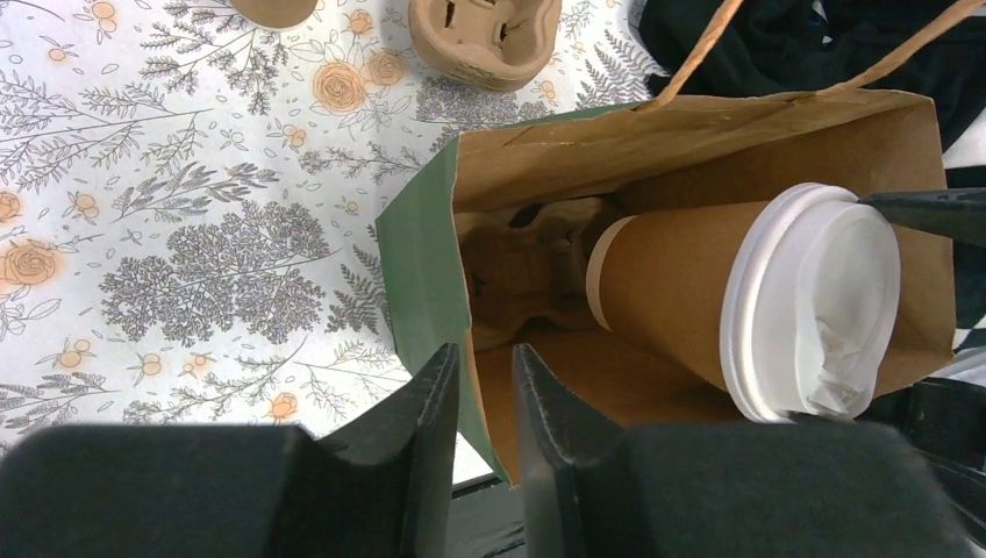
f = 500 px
Along the gripper's forward direction, how far do the fingertips have left to the cup at (748, 290)? Give it in mm. Number only.
20

distance left right from fingers to the cup at (748, 290)? Give it in mm.
83 to the right

